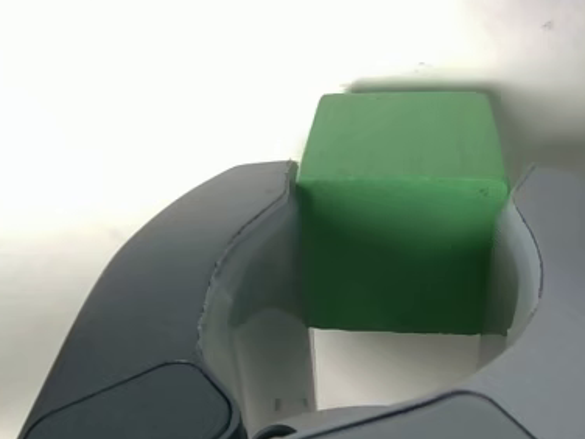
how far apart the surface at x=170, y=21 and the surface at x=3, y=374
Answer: 7.1 in
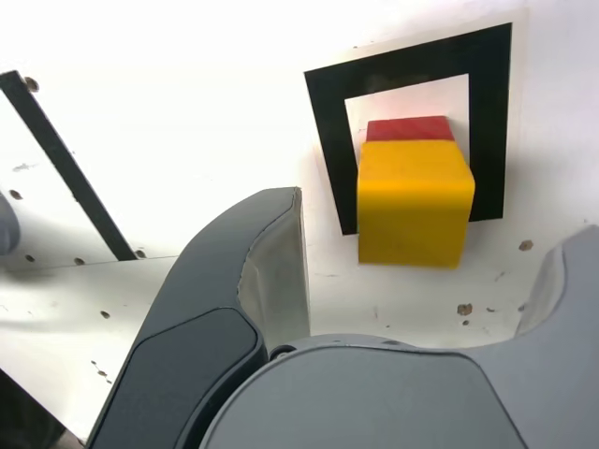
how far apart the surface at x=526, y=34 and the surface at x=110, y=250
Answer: 12.1 in
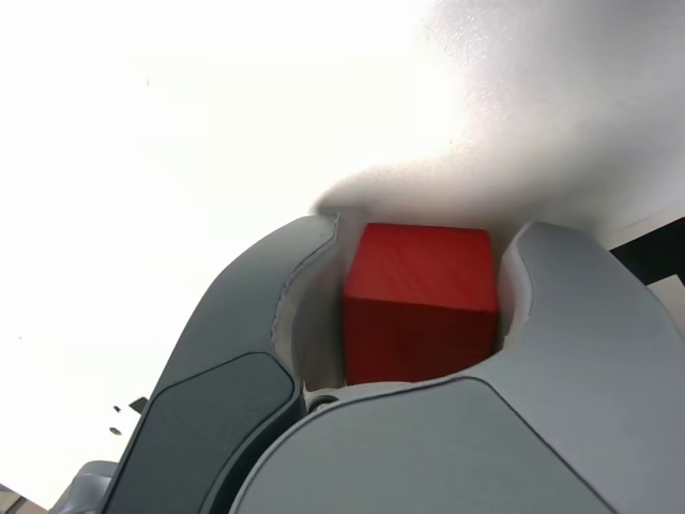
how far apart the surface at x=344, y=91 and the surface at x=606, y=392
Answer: 3.8 in
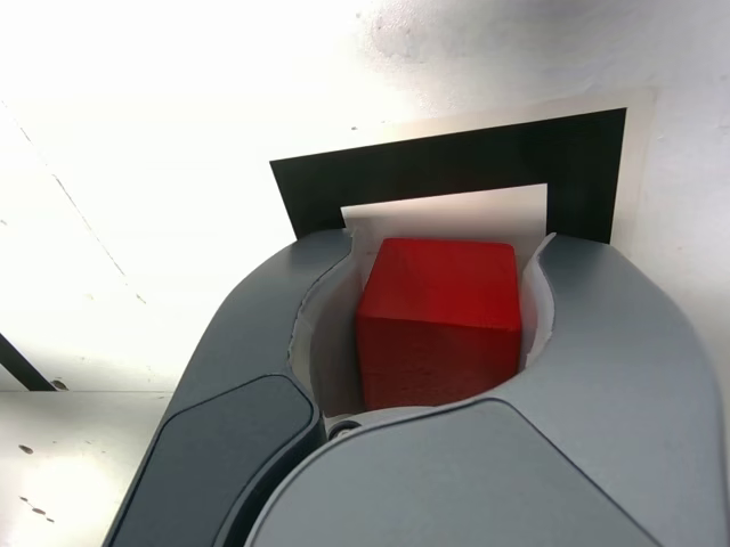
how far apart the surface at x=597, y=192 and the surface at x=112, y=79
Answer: 5.6 in
